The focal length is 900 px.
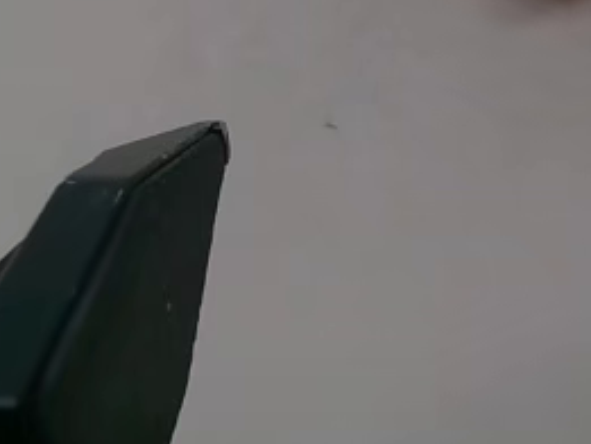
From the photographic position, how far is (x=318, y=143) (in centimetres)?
22.5

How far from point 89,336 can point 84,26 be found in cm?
21.2

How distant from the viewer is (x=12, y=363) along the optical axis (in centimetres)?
6.4

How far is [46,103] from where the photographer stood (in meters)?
0.252

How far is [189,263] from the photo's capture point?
92 millimetres

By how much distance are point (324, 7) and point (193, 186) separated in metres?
0.168

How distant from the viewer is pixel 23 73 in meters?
0.260

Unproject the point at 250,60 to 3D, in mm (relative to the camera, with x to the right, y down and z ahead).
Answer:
(-12, -44, 245)

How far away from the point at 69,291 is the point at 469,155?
0.158 m

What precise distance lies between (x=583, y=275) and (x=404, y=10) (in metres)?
0.096

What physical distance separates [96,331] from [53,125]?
0.188m

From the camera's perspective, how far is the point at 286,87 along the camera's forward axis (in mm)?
237

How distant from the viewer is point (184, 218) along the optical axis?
0.089m

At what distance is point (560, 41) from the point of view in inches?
8.91

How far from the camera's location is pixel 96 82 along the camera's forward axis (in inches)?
9.92

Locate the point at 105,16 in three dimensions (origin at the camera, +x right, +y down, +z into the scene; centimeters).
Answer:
(-5.5, -6.0, 26.5)

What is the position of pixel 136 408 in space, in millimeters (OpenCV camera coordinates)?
(-13, 15, 77)
